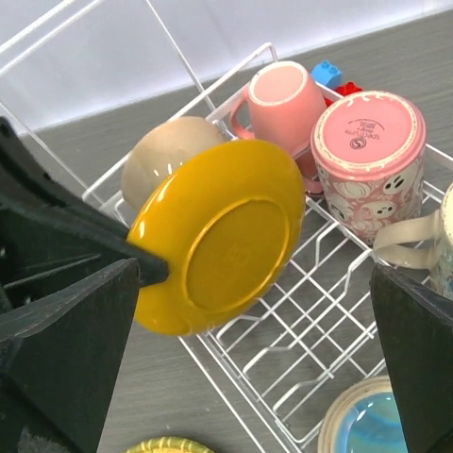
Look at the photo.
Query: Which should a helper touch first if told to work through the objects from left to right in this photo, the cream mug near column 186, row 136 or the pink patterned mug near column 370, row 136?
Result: the cream mug
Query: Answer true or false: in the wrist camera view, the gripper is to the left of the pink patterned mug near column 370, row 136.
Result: true
